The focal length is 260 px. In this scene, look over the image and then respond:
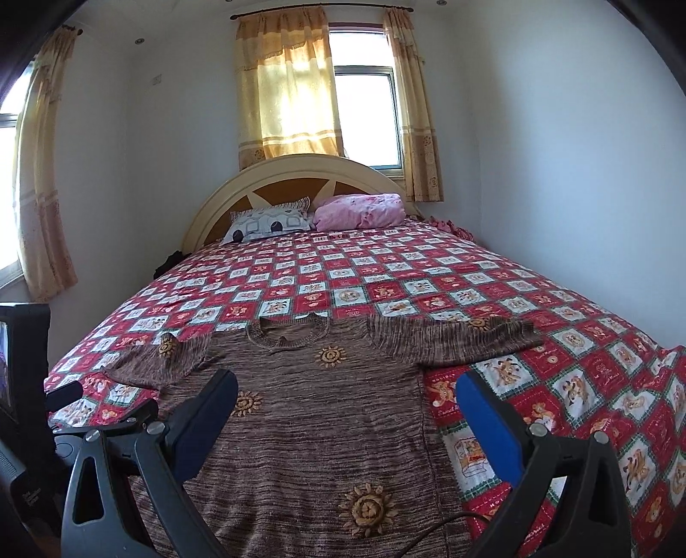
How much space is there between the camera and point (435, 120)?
1706mm

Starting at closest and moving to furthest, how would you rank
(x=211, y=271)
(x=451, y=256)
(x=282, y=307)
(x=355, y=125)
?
(x=282, y=307) → (x=451, y=256) → (x=211, y=271) → (x=355, y=125)

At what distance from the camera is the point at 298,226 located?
1.597 meters

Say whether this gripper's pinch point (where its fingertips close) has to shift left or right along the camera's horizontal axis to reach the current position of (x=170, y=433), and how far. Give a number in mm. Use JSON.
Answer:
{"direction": "left", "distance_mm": 56}

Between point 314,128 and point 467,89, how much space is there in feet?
4.695

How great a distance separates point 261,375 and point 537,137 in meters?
1.928

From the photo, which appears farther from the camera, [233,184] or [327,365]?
[233,184]

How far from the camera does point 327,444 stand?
0.262 metres

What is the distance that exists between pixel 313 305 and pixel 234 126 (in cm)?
183.2

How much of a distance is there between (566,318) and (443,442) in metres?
0.423

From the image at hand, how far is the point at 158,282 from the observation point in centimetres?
101.6

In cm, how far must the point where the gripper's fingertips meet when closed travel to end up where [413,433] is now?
18.7

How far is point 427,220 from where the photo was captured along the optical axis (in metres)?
1.903

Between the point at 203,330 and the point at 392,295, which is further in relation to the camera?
the point at 392,295

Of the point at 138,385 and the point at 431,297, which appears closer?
the point at 138,385

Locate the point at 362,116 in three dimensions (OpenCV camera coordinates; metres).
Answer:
(0.135, -1.410, 1.743)

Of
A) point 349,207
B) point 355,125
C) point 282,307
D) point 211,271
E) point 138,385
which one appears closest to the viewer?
point 138,385

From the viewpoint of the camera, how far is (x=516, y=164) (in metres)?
1.428

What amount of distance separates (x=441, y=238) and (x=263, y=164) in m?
1.369

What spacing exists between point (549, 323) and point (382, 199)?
1.355 metres

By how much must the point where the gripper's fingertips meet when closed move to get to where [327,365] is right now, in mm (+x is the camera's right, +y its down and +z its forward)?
(-29, 73, 268)

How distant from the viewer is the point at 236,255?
1.282 metres

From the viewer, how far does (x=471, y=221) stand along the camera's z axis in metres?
2.075

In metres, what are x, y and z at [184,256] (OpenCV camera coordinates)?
(-1.287, -0.311, 1.805)

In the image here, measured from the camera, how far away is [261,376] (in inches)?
15.64

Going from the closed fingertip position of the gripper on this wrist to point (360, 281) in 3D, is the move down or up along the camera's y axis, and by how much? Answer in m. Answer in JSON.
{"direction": "up", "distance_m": 0.074}

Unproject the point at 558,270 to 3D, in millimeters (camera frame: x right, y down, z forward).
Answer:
(1343, -154, 1260)
